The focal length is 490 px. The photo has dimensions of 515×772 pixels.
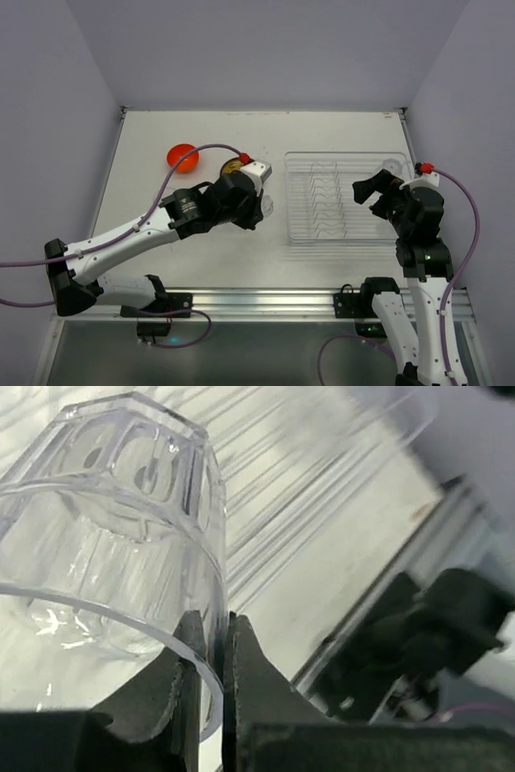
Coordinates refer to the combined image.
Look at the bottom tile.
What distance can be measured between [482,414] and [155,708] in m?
0.65

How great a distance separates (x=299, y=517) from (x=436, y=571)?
202 mm

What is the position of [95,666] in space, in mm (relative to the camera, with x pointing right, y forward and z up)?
(-57, 169, -31)

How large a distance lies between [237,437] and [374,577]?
221 millimetres

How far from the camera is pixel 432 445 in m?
0.67

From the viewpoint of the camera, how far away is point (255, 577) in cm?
48.6

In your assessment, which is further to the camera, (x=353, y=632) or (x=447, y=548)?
(x=447, y=548)

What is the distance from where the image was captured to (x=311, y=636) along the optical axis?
502 millimetres

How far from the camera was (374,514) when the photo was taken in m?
0.59

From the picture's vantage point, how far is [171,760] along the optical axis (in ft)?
0.29

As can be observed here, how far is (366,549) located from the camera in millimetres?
568

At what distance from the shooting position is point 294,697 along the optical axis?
86mm

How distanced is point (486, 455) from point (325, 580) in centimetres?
29.9

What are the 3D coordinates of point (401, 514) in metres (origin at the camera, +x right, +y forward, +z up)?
(0.179, 0.612, 0.082)

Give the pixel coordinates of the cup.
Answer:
[102,540]

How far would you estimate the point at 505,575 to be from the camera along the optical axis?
26.73 inches

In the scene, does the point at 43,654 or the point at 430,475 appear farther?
the point at 430,475

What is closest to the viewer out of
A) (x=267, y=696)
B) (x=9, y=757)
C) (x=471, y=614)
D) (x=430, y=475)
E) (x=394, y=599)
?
(x=9, y=757)
